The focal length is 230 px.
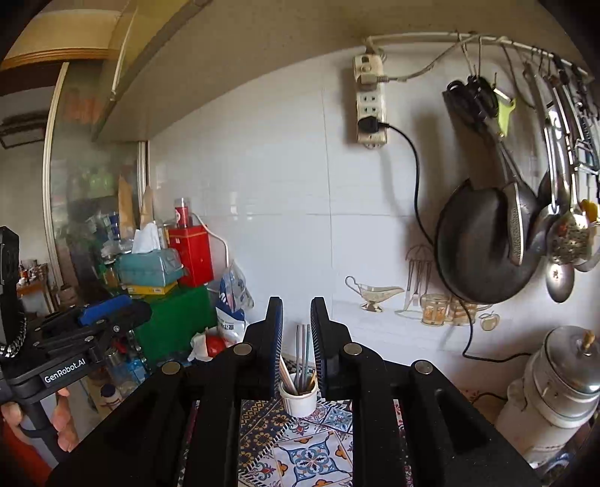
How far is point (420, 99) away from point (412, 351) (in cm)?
54.5

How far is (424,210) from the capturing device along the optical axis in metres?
0.385

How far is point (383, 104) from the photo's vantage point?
34.8 centimetres

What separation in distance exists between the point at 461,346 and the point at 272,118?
2.306 ft

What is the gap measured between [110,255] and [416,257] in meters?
1.033

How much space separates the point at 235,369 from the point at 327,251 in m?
0.462

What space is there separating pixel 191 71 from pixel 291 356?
2.727 feet

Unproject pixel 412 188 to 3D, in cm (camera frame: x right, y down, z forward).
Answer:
(22.6, -11.3, 38.9)

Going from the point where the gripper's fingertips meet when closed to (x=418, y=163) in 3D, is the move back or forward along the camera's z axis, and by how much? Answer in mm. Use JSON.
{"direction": "forward", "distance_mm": 207}

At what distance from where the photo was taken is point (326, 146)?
0.460m

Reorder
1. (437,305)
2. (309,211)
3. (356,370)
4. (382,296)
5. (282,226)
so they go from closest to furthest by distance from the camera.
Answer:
(356,370), (437,305), (382,296), (309,211), (282,226)

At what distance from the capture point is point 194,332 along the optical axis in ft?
2.180

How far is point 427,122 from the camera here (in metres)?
0.336

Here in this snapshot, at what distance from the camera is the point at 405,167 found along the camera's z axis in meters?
0.386

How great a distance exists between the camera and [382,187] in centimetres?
42.0

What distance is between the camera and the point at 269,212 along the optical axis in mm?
578

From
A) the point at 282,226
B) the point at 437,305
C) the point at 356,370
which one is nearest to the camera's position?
the point at 356,370

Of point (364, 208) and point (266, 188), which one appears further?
point (266, 188)

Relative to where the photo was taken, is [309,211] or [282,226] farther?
[282,226]

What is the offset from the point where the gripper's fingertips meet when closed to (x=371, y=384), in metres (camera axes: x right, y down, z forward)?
(0.023, 0.005, -0.070)

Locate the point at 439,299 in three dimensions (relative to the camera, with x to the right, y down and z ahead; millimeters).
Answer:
(302, 108, 400)

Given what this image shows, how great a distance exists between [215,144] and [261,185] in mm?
231

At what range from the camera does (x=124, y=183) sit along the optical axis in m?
0.747

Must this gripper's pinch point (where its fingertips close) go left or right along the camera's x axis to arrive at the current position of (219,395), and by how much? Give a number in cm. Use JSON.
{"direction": "left", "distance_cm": 2.2}

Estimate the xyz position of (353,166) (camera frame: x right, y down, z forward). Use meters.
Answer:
(0.122, -0.165, 0.441)

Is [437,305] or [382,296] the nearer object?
[437,305]

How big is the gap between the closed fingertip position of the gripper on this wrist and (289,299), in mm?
488
